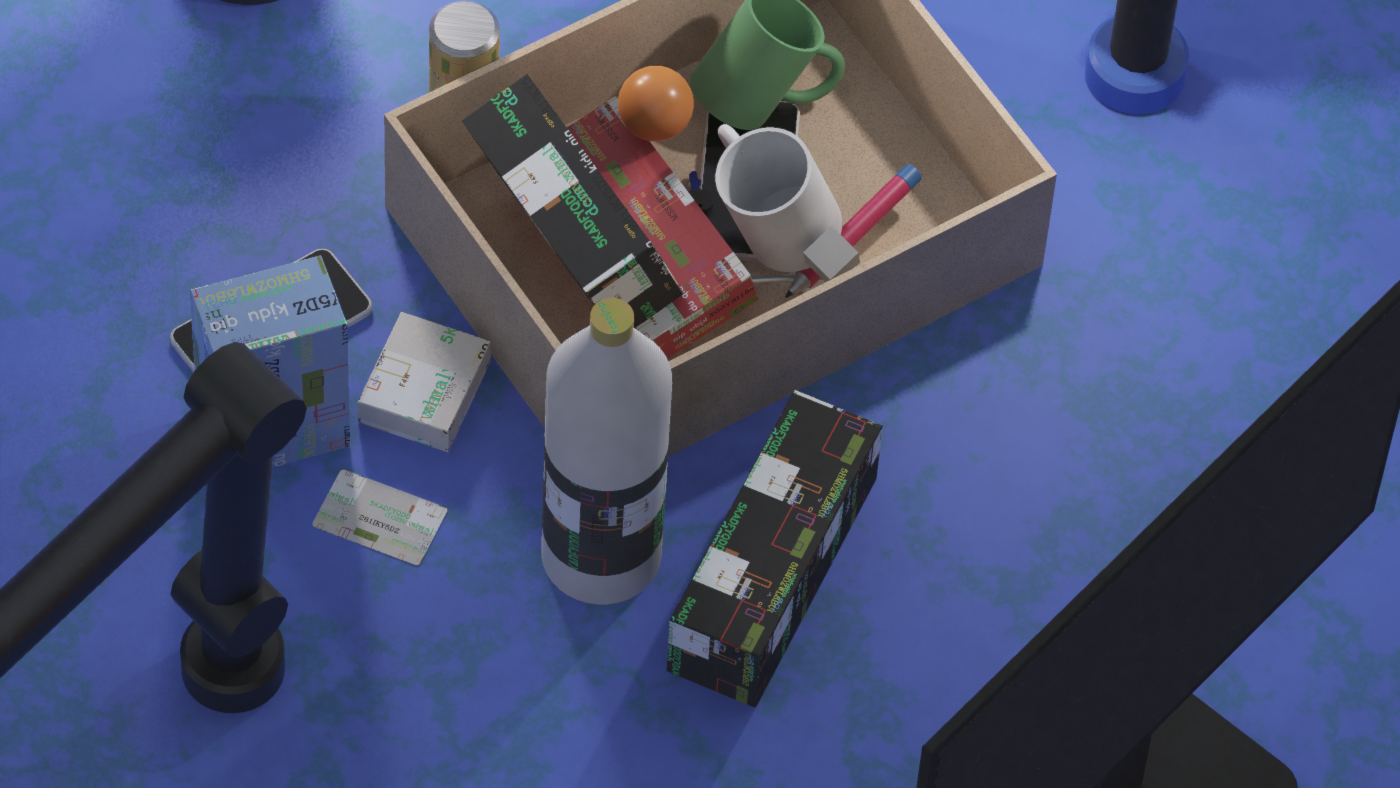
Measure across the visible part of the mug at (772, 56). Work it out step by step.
Actual size ≈ 10.9 cm
Opposite edges: (702, 104), (820, 24)
Size in the image = √((820 - 702)² + (104 - 24)²) = 143 px
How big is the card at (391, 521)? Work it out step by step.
Actual size ≈ 8.5 cm
Opposite edges: (326, 497), (433, 537)
Size in the image = √((433 - 326)² + (537 - 497)²) = 114 px
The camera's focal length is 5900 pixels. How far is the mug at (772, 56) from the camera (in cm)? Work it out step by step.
Depth = focal length × actual size / size in the image = 5900 × 10.9 / 143 = 449.7 cm
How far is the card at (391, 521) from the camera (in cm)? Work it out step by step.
Depth = focal length × actual size / size in the image = 5900 × 8.5 / 114 = 439.9 cm
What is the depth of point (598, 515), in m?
4.19
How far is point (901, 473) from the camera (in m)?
4.36
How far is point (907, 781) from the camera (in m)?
4.22
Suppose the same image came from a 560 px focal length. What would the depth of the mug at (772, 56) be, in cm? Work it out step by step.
Depth = focal length × actual size / size in the image = 560 × 10.9 / 143 = 42.7 cm
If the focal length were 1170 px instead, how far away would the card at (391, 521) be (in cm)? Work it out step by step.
Depth = focal length × actual size / size in the image = 1170 × 8.5 / 114 = 87.2 cm
